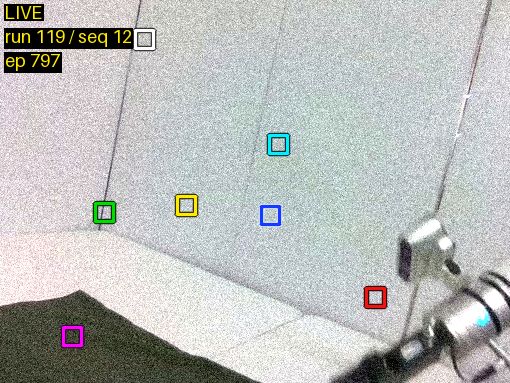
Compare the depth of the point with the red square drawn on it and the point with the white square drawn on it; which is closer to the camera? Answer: The point with the red square drawn on it
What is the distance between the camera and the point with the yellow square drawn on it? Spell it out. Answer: One hundred eight centimetres
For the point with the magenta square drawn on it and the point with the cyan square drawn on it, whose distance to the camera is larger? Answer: The point with the cyan square drawn on it
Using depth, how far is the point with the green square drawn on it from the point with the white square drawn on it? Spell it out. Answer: Forty-two centimetres
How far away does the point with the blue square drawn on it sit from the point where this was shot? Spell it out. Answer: Ninety-eight centimetres
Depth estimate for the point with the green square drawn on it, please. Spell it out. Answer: One hundred nineteen centimetres
